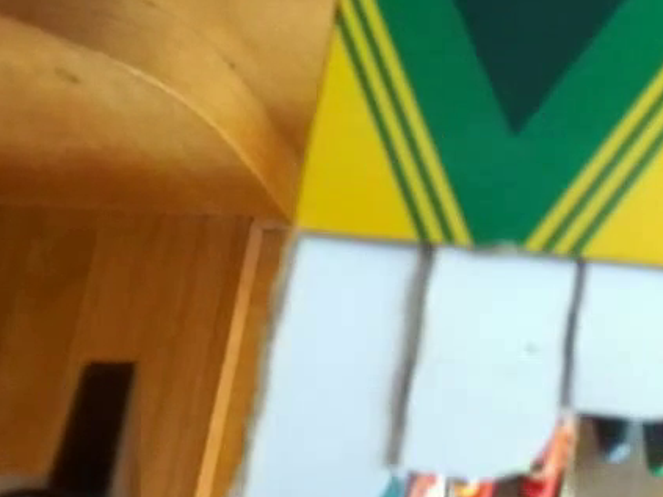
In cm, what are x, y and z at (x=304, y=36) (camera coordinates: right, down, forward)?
(-0.7, -4.9, 26.6)

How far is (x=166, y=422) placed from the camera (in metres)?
0.32

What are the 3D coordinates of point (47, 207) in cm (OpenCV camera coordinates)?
(-8.8, -1.3, 35.1)

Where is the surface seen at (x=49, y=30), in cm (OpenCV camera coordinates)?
(-6.1, -4.7, 24.6)

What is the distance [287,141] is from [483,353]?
0.18 meters

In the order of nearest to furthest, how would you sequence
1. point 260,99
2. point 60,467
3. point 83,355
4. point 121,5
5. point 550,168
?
point 60,467
point 550,168
point 121,5
point 260,99
point 83,355

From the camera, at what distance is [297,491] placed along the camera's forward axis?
0.14 meters

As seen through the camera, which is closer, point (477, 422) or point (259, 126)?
point (477, 422)

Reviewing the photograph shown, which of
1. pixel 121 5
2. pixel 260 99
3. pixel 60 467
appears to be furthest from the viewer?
pixel 260 99

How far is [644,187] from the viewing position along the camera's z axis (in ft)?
0.48

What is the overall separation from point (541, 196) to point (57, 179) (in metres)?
0.21

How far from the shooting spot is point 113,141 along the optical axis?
0.969 ft

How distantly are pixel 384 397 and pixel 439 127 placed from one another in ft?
0.12

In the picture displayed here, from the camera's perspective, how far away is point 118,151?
30.2cm

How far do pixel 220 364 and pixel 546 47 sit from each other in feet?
0.60

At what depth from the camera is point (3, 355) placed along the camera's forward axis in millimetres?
338

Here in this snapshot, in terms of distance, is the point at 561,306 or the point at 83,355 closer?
the point at 561,306

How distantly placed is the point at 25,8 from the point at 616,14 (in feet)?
0.45

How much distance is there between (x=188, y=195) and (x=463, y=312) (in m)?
0.19

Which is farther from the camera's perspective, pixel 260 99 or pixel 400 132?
pixel 260 99

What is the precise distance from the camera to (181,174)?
0.31 m

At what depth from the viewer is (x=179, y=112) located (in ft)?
0.90

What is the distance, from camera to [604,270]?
14.4cm
